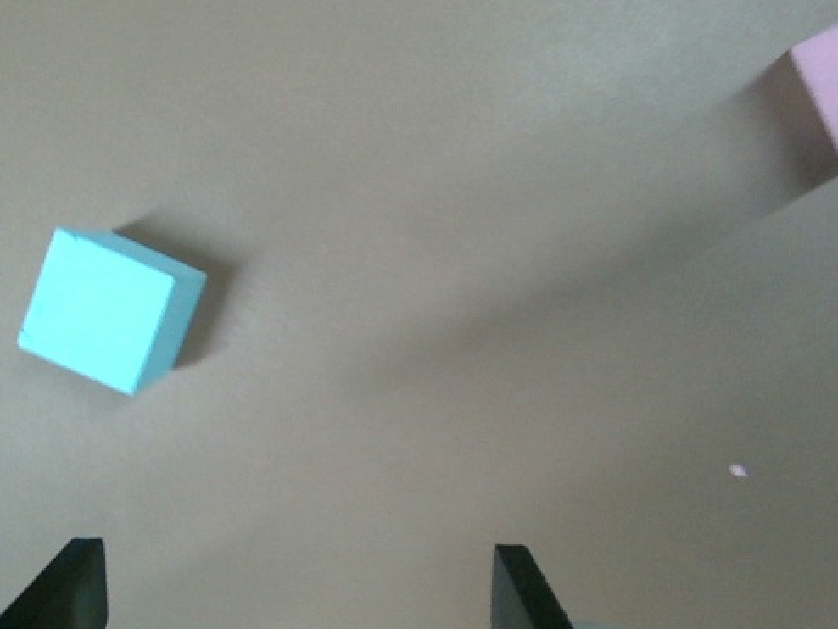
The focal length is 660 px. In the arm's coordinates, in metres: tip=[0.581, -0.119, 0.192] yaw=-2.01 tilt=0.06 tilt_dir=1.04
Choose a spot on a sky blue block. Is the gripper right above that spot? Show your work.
Sky blue block: pixel (111, 309)
Spot straight below the gripper: (344, 416)
Error right in the picture ≈ -0.096 m
Error up in the picture ≈ 0.062 m
Picture right, in the arm's axes = (cos(yaw), sin(yaw)) = (cos(-2.01), sin(-2.01)) = (-0.425, -0.905)
Picture up, in the arm's axes = (-sin(yaw), cos(yaw)) = (0.905, -0.425)
Move = error right · picture right + error up · picture up = -0.096 · (-0.425, -0.905) + 0.062 · (0.905, -0.425) = (0.097, 0.061) m
Target = tip + move = (0.581, -0.119) + (0.097, 0.061) = (0.678, -0.058) m
Length of the move = √(0.097² + 0.061²) = 0.115 m
Lined up (within 0.02 m)? 0.115 ≥ 0.02, so no
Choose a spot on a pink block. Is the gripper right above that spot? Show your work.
Pink block: pixel (835, 60)
Spot straight below the gripper: (344, 416)
Error right in the picture ≈ 0.231 m
Error up in the picture ≈ 0.171 m
Picture right, in the arm's axes = (cos(yaw), sin(yaw)) = (cos(-2.01), sin(-2.01)) = (-0.425, -0.905)
Picture up, in the arm's axes = (-sin(yaw), cos(yaw)) = (0.905, -0.425)
Move = error right · picture right + error up · picture up = 0.231 · (-0.425, -0.905) + 0.171 · (0.905, -0.425) = (0.057, -0.282) m
Target = tip + move = (0.581, -0.119) + (0.057, -0.282) = (0.638, -0.401) m
Length of the move = √(0.057² + (-0.282)²) = 0.288 m
Lined up (within 0.02 m)? 0.288 ≥ 0.02, so no
